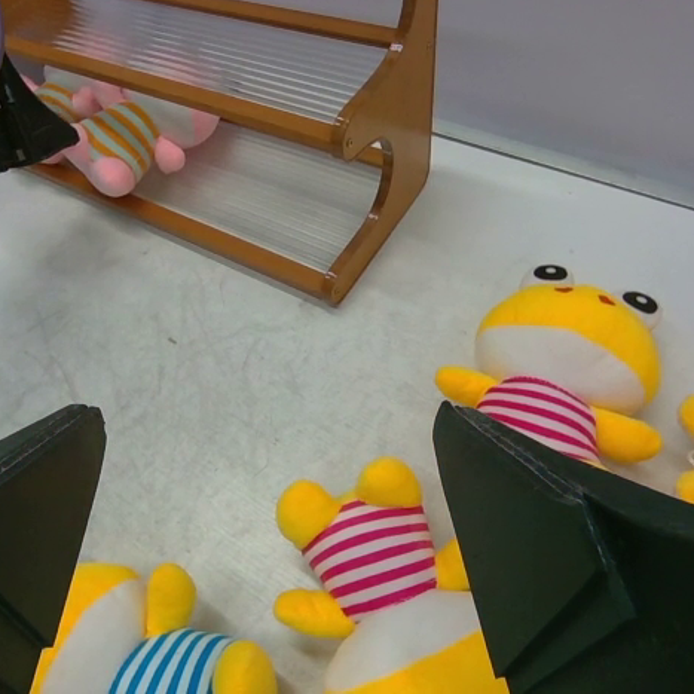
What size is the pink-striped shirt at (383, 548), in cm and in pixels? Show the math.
True span ≈ 7.5 cm
Edges: (319, 576), (428, 530)
Apparent span = √((428 − 319)² + (576 − 530)²) = 118 px
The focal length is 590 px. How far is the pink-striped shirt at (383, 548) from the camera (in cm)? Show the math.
Distance = focal length × true span ÷ apparent span = 590 × 7.5 ÷ 118 = 37.5 cm
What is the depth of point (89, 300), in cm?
59.8
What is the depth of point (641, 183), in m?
0.555
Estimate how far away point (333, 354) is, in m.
0.509
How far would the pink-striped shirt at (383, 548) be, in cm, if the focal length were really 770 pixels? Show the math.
Distance = focal length × true span ÷ apparent span = 770 × 7.5 ÷ 118 = 48.9 cm
